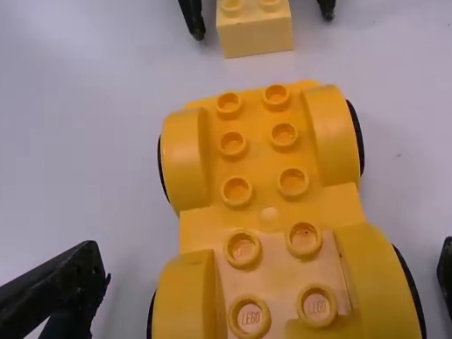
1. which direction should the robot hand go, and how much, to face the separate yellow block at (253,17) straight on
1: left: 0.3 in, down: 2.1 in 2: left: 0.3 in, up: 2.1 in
2
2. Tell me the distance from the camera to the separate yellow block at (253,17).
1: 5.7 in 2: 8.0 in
1
